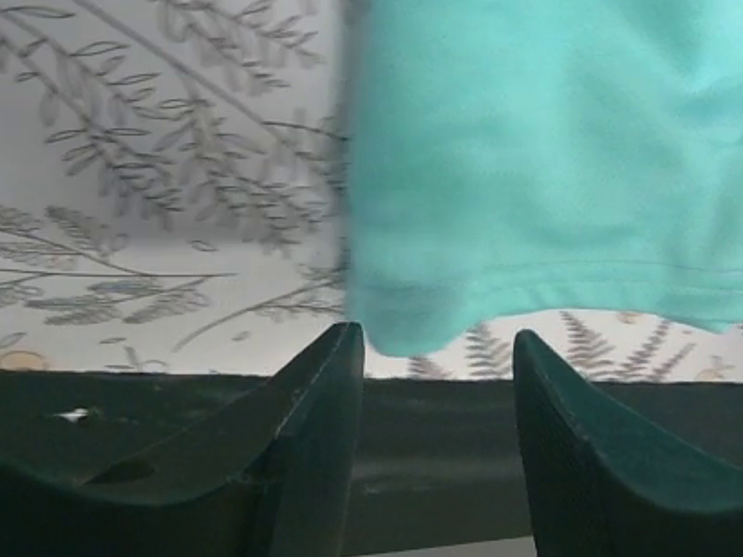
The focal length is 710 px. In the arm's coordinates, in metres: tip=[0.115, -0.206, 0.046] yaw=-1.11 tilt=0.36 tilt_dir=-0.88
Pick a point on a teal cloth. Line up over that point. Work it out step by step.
Teal cloth: pixel (695, 71)
Spot straight below the gripper: (395, 261)
Offset right in the picture ≈ 0.064 m
Offset up in the picture ≈ 0.042 m
Picture right, in the arm's axes = (cos(yaw), sin(yaw)) = (cos(-1.11), sin(-1.11)) = (0.445, -0.896)
Picture up, in the arm's axes = (-sin(yaw), cos(yaw)) = (0.896, 0.445)
Move = offset right × picture right + offset up × picture up = 0.064 × (0.445, -0.896) + 0.042 × (0.896, 0.445) = (0.066, -0.039) m
Goal = tip + move = (0.115, -0.206) + (0.066, -0.039) = (0.181, -0.245) m
Distance to move = √(0.066² + (-0.039)²) = 0.077 m
Lined up already (within 0.02 m)? 0.077 ≥ 0.02, so no
